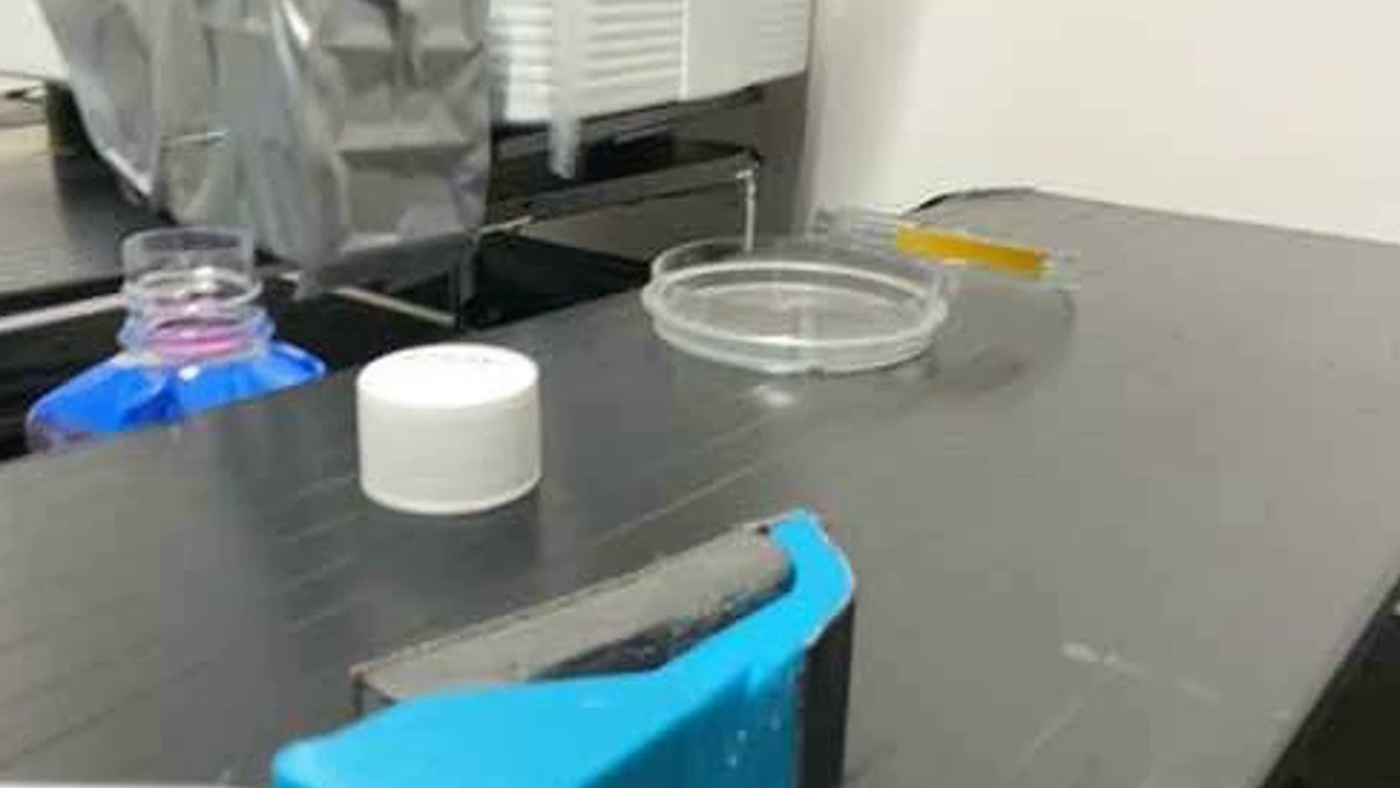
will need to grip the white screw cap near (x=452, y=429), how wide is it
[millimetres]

39

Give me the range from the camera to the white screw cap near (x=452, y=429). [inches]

10.2

